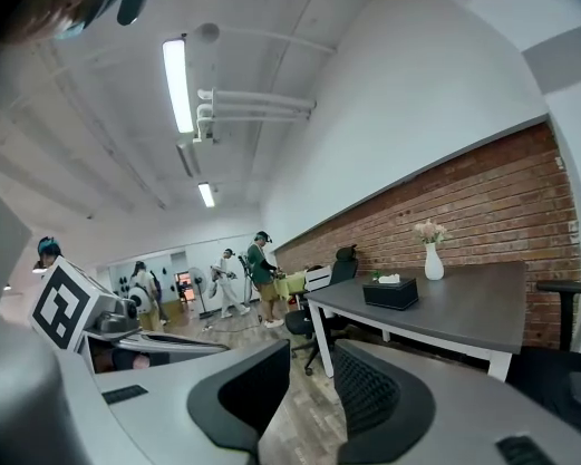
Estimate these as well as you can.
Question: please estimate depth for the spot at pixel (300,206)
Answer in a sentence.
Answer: Relative to the camera, the spot at pixel (300,206) sits at a depth of 258.8 centimeters.

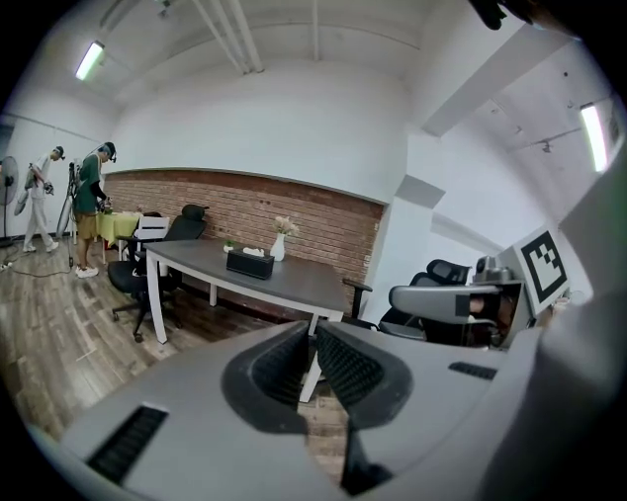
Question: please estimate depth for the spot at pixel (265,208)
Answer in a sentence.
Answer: Relative to the camera, the spot at pixel (265,208) sits at a depth of 133.7 centimeters.

